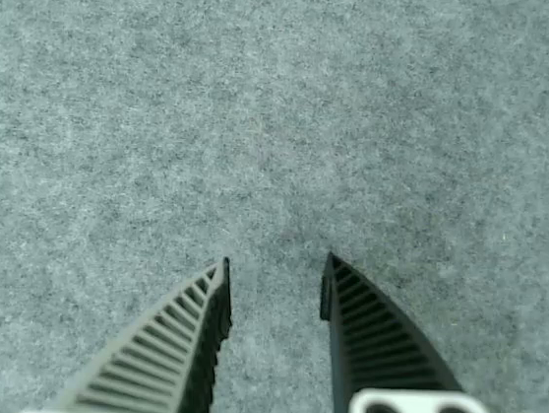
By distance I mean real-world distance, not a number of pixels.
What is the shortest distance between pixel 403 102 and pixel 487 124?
41 millimetres

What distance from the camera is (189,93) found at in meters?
0.195

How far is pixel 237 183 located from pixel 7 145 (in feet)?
0.311

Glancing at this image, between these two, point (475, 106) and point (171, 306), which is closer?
point (171, 306)

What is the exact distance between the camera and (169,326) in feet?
0.333

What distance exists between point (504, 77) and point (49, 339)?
0.229 meters

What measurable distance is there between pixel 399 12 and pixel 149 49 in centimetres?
11.8

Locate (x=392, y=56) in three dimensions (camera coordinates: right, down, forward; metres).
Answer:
(0.054, -0.069, 0.209)

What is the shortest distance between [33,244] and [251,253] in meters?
0.087

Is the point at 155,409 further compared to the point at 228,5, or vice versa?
the point at 228,5

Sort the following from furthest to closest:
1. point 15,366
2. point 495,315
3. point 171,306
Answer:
point 495,315 > point 15,366 > point 171,306

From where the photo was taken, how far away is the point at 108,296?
0.583ft

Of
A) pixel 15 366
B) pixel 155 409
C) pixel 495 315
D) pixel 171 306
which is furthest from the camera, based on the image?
pixel 495 315

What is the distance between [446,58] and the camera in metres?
0.212

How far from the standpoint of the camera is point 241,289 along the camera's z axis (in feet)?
0.608

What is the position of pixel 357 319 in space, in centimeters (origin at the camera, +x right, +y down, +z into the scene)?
(1.9, 2.6, 10.2)

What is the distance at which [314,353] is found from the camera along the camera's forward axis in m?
0.188

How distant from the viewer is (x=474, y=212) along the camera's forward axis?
20.6cm

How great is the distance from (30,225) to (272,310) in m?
0.103

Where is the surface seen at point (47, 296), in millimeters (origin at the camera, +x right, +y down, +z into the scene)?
(-89, 35, 175)

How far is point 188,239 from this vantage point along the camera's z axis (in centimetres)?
18.5

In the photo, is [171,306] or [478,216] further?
[478,216]

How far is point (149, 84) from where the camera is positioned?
7.63 inches
